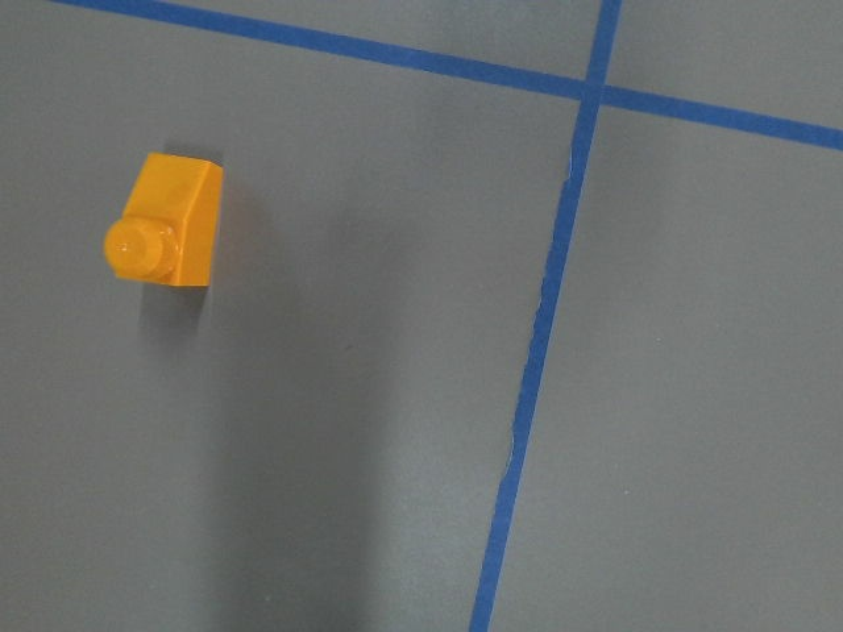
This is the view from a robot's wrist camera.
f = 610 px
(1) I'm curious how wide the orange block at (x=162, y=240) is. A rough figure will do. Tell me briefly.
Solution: The breadth of the orange block at (x=162, y=240) is about 4 centimeters.
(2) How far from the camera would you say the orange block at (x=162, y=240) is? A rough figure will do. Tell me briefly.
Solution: The distance from the camera to the orange block at (x=162, y=240) is 27 centimeters.
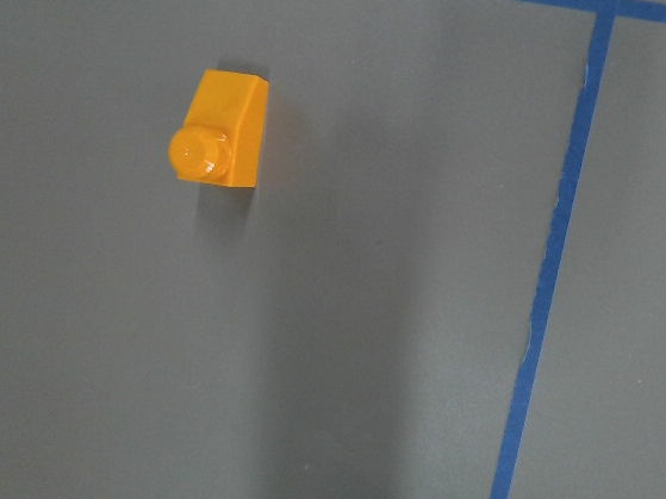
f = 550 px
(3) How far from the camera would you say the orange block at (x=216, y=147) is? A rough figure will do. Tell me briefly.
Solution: The distance from the camera to the orange block at (x=216, y=147) is 28 centimeters.
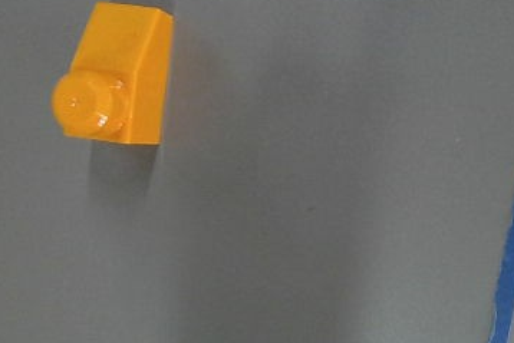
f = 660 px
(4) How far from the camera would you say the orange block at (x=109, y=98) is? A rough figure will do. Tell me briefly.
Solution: The distance from the camera to the orange block at (x=109, y=98) is 28 centimeters.
